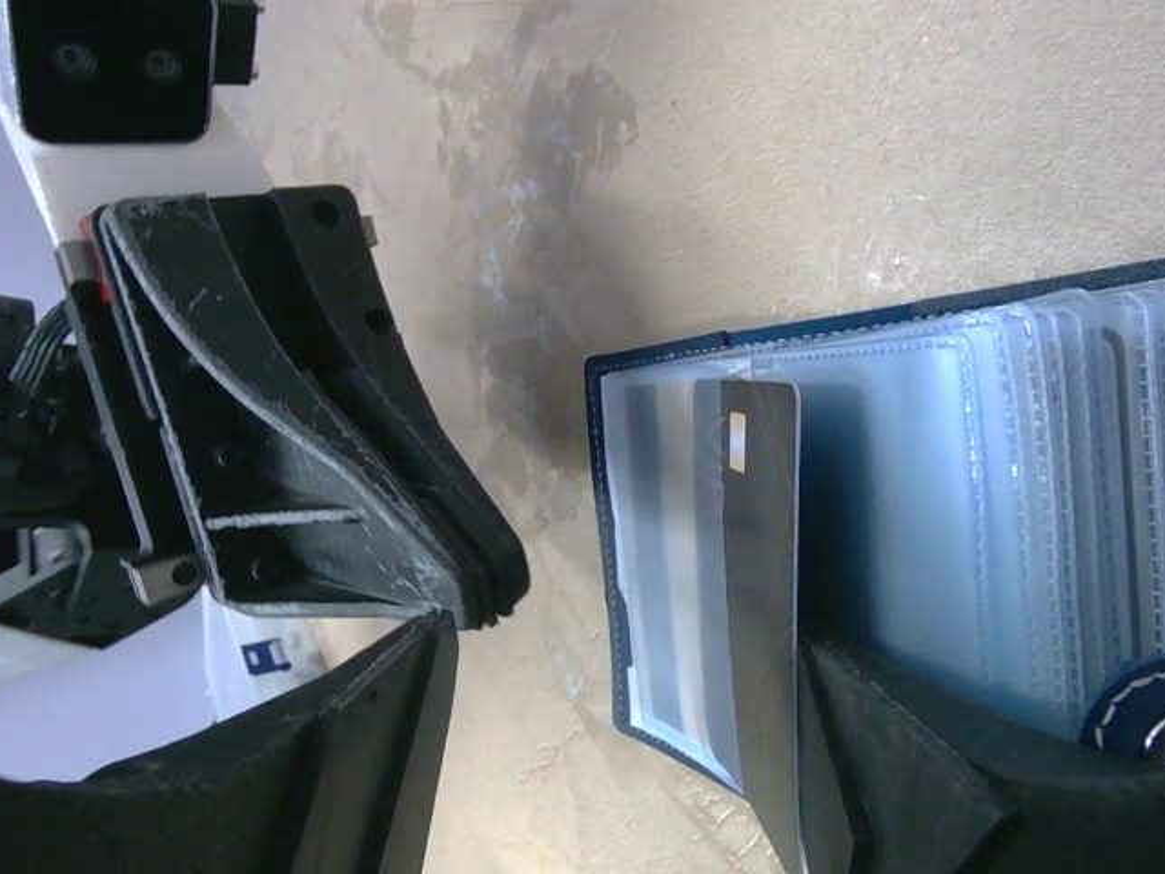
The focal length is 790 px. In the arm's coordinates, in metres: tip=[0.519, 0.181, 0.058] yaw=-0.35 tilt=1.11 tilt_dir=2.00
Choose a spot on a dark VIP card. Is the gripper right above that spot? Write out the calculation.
Dark VIP card: at (756, 401)
Going straight down, the gripper lands at: (713, 618)
Error right in the image ≈ 0.017 m
Error up in the image ≈ 0.044 m
Image right, in the arm's axes = (cos(yaw), sin(yaw)) = (cos(-0.35), sin(-0.35)) = (0.939, -0.343)
Image up, in the arm's axes = (-sin(yaw), cos(yaw)) = (0.343, 0.939)
Move = error right · image right + error up · image up = 0.017 · (0.939, -0.343) + 0.044 · (0.343, 0.939) = (0.031, 0.035) m
Goal = tip + move = (0.519, 0.181) + (0.031, 0.035) = (0.550, 0.216) m
Length of the move = √(0.031² + 0.035²) = 0.047 m
Lined up (within 0.02 m)? 0.047 ≥ 0.02, so no
